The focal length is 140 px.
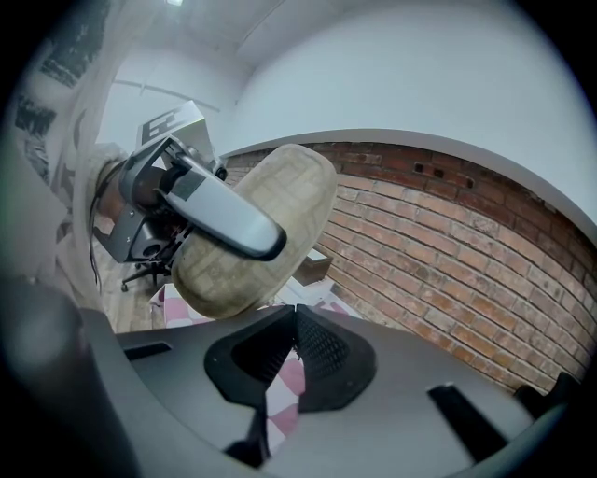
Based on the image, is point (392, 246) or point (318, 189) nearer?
point (318, 189)

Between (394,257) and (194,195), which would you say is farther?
(394,257)

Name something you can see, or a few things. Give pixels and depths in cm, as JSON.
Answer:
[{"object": "case", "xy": [303, 191], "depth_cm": 10.9}]

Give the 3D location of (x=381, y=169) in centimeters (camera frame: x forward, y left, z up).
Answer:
(49.9, -33.9, 28.0)

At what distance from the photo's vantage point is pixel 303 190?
0.359 ft

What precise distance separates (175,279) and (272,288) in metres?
0.090

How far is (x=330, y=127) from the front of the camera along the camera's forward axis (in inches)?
19.99

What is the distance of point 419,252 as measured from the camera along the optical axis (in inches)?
15.81

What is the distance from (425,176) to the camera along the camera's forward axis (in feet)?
1.264

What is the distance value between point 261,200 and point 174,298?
0.419 metres

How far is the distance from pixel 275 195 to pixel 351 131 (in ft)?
1.865

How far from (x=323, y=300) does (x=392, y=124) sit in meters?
0.699

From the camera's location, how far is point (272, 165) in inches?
4.56

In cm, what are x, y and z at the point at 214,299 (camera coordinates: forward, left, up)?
(9.6, 6.7, -4.8)

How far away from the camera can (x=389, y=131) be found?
1.185 feet

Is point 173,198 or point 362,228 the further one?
point 362,228

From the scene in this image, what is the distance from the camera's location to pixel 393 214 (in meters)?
0.471

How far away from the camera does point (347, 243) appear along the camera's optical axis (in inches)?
23.28
